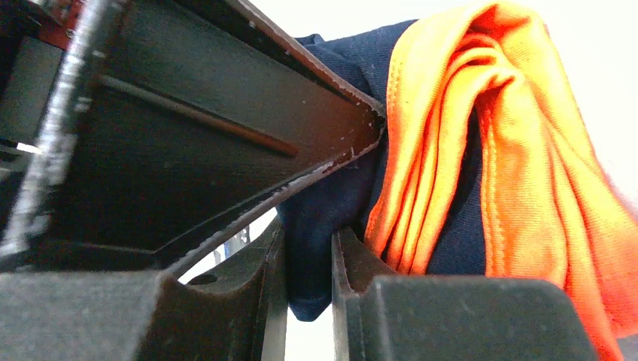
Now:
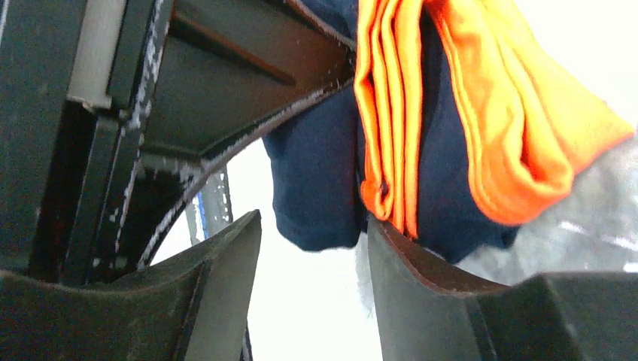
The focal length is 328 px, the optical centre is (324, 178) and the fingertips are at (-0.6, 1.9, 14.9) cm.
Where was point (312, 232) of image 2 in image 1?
[309, 304]
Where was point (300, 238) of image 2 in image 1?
[300, 310]
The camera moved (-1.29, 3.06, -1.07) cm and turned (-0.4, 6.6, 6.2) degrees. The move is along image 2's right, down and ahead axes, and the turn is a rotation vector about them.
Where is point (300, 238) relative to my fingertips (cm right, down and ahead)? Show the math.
Match in image 1: (300, 310)
Lens distortion: small
With the camera's turn undone = (300, 310) rotated by (0.4, -6.6, -6.2) degrees = (276, 313)
Shift in y = 313 − 238 = 75 px
Pixels from centre = 313 − 178 = 135 px
Depth = (focal length × move down − pixels from centre × move ahead) ÷ shift = (328 × 3.06 − 135 × (-1.07)) ÷ 75 = (1003.68 − (-144.45)) ÷ 75 = 1148.13 ÷ 75 = 15.3 cm
Right of the camera = (x − centre x) × depth ÷ focal length = (300 − 324) × 15.3 ÷ 328 = -1.1 cm
Down from the camera = (y − centre y) × depth ÷ focal length = (238 − 178) × 15.3 ÷ 328 = 2.8 cm
Offset = (right, down, depth) − fingertips = (-1.1, 2.8, 15.3) − (-0.6, 1.9, 14.9) = (-0.5, 0.9, 0.4) cm
Would closing now pinch that exact spot? yes
